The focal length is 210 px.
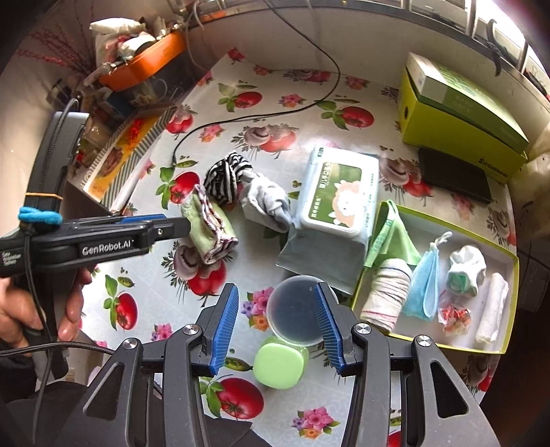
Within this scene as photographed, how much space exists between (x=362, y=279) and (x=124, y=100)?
81.0 cm

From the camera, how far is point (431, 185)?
26.8 centimetres

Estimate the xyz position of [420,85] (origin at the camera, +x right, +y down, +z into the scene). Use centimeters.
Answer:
(21.5, -21.9, 19.8)

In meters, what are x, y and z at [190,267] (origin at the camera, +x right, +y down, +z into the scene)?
(-0.126, 0.051, 0.298)

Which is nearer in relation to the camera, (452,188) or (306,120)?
(452,188)

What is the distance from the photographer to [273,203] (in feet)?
0.829

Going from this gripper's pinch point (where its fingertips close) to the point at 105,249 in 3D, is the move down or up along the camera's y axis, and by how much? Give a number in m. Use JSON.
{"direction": "up", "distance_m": 0.027}

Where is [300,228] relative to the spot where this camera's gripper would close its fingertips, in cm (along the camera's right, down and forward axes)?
(2.6, -4.2, 9.1)

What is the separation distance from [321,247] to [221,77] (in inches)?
19.08

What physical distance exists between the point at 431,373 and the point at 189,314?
29.6cm

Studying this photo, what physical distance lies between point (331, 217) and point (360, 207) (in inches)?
1.34

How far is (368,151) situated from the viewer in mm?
310

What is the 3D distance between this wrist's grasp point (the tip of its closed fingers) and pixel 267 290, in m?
0.141

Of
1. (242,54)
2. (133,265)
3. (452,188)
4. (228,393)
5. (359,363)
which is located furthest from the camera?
(242,54)

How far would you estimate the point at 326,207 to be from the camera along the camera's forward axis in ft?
0.709

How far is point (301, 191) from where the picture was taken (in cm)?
24.4

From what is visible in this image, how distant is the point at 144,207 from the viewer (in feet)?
1.195

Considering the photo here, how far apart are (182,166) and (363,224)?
347 mm

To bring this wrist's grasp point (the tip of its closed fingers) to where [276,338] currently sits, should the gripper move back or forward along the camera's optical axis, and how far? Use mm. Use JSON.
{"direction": "forward", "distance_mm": 64}

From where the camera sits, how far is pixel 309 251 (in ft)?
0.756

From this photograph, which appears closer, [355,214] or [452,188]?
[355,214]

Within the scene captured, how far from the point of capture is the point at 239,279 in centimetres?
27.8

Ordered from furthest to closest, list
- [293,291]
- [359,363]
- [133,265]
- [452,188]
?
[133,265]
[452,188]
[293,291]
[359,363]

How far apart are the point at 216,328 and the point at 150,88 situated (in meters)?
0.654

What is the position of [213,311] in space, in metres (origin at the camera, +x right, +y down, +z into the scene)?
(-0.029, 0.037, 0.094)

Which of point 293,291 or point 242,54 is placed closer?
point 293,291

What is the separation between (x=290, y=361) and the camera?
0.176 m
